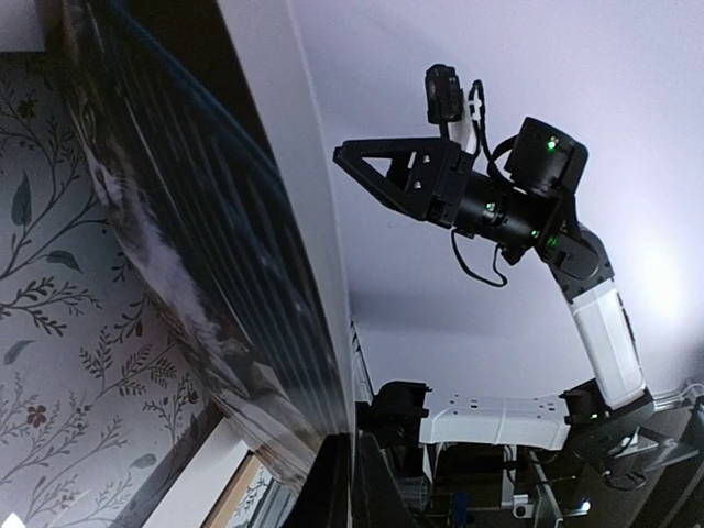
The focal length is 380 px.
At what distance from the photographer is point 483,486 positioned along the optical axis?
3074mm

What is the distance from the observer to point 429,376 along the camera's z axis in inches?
27.14

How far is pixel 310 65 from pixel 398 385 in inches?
18.53

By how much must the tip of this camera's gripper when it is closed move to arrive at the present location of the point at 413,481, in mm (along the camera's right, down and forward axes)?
(152, 475, 681)

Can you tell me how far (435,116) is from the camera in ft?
1.026

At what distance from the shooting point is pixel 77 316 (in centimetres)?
19.1

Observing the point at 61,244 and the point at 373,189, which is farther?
the point at 373,189

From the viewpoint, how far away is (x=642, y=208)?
1.525 ft

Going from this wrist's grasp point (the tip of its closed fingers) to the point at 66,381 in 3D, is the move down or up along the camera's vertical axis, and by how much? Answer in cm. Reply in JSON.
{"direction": "down", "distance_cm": 2.2}

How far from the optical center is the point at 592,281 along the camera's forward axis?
0.314 meters

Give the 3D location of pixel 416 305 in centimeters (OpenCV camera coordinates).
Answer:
(11.5, 7.9, 63.0)

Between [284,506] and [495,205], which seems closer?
[495,205]

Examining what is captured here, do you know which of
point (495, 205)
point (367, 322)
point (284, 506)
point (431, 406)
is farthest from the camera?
point (367, 322)

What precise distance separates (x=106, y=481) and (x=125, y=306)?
0.124 m

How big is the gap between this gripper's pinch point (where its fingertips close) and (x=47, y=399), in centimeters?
19.0

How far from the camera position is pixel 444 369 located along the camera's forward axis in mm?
674

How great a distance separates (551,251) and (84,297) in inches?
14.92

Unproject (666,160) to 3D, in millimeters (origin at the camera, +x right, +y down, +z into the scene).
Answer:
(493, -154, 424)

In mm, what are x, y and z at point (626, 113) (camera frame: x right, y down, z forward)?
(408, -213, 418)

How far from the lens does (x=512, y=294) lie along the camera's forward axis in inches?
22.81

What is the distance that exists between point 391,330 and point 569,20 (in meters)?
0.585

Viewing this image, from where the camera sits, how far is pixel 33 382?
6.01 inches

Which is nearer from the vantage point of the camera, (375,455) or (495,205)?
(375,455)

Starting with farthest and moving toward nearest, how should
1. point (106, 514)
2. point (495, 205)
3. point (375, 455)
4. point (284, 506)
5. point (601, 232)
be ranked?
point (601, 232)
point (284, 506)
point (495, 205)
point (106, 514)
point (375, 455)

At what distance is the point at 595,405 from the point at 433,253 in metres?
0.332

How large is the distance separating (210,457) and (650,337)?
0.739 metres

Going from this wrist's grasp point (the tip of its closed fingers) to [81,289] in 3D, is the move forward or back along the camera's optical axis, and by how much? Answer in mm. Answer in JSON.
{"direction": "forward", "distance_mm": 103}
